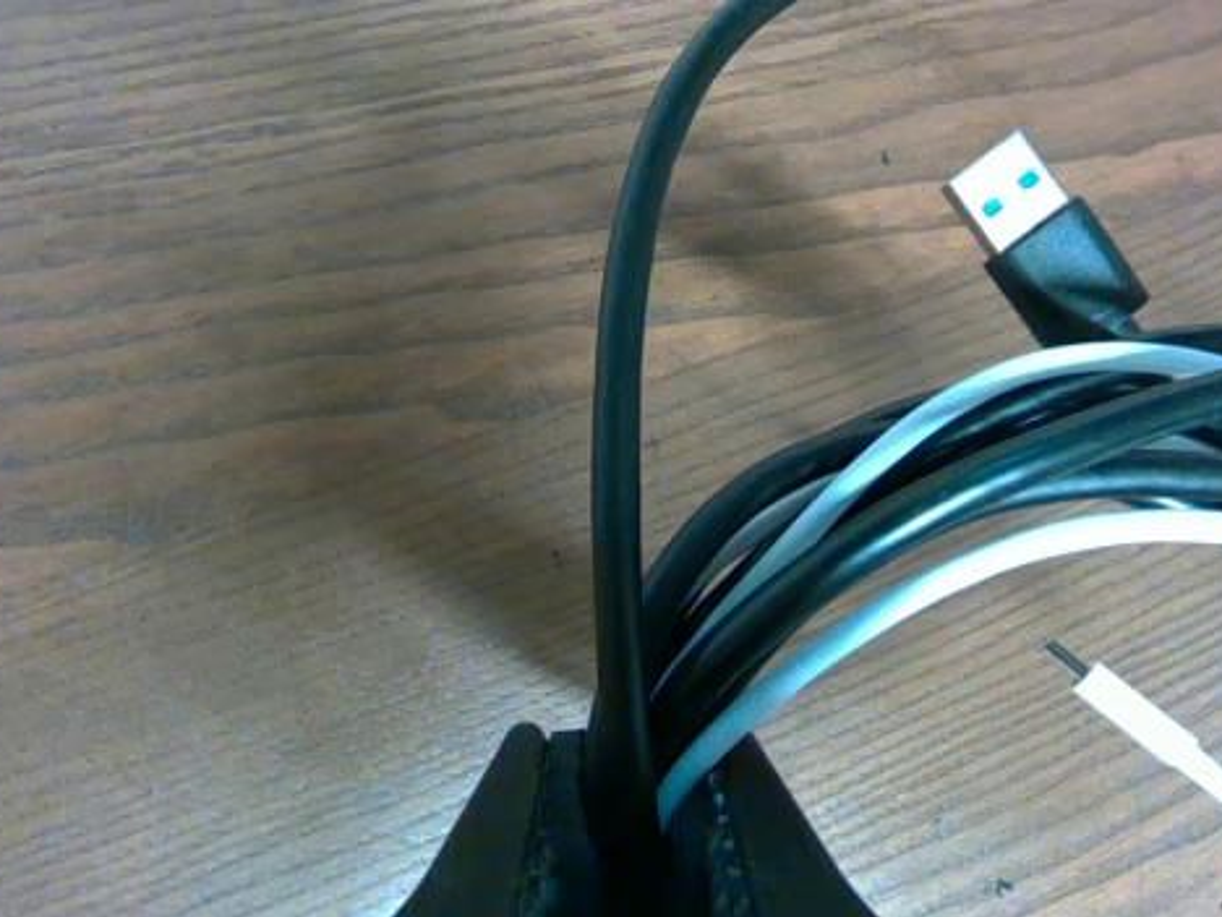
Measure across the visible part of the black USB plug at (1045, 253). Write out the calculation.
True span ≈ 1.5 cm
Opposite edges: (1001, 286), (1096, 217)
Span in the image = sqrt((1096 - 1001)^2 + (286 - 217)^2) = 117 px
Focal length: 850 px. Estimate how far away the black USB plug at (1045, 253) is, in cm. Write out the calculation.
Depth = focal length * true span / span in the image = 850 * 1.5 / 117 = 10.9 cm
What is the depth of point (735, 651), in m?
0.08
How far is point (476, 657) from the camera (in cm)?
20.1
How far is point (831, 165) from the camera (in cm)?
24.5
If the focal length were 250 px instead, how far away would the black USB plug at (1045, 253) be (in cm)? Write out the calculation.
Depth = focal length * true span / span in the image = 250 * 1.5 / 117 = 3.2 cm
